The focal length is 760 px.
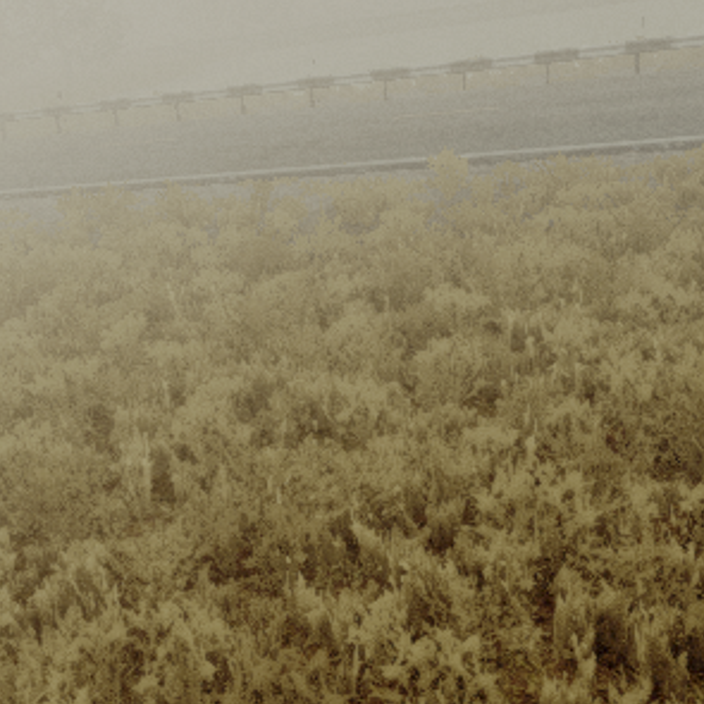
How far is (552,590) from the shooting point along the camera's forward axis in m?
4.68

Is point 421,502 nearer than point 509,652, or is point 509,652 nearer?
point 509,652

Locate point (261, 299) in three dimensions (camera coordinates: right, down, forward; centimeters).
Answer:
(-103, -61, 838)

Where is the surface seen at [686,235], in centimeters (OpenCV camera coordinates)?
(333, -126, 833)

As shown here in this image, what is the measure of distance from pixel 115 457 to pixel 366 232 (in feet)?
18.0

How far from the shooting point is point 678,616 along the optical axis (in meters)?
4.57

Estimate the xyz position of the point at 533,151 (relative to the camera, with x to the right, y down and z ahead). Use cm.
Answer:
(294, -339, 1298)

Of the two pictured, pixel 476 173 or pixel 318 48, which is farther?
pixel 318 48

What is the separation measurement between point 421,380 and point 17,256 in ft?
21.9

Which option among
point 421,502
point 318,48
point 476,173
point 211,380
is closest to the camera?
point 421,502

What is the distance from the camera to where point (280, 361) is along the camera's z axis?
6.86 meters

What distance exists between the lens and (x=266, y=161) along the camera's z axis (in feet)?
47.3

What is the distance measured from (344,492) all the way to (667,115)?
1146cm

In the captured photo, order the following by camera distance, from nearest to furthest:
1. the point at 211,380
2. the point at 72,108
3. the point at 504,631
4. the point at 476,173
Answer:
the point at 504,631 → the point at 211,380 → the point at 476,173 → the point at 72,108

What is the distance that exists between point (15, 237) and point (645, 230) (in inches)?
347

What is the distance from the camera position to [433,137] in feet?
47.6

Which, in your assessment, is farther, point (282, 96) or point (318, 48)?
point (318, 48)

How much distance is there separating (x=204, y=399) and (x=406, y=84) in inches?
727

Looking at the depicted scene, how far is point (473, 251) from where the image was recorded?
8.99 metres

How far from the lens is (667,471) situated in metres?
5.76

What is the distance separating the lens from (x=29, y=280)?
922 centimetres

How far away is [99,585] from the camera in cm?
436

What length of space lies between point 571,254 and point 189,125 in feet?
45.9
